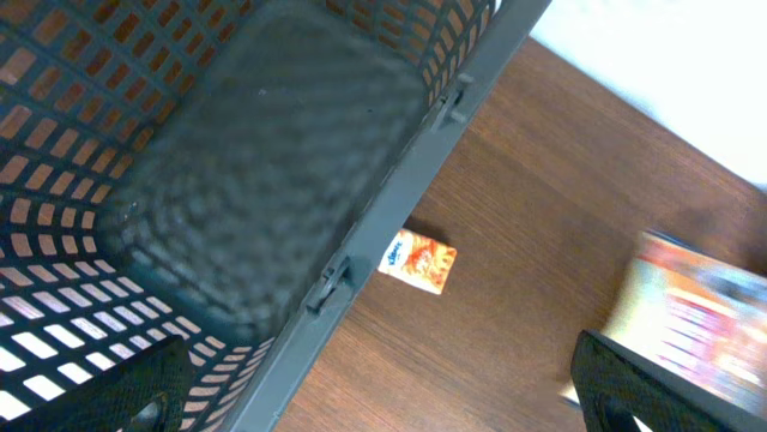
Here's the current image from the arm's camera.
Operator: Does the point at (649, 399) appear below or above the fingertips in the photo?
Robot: below
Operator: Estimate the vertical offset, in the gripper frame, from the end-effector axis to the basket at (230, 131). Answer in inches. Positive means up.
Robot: -1.3
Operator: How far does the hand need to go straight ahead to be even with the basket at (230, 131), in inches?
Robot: 14.1
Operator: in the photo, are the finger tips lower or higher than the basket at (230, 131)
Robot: lower
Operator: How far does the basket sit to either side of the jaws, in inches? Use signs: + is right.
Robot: -6.8
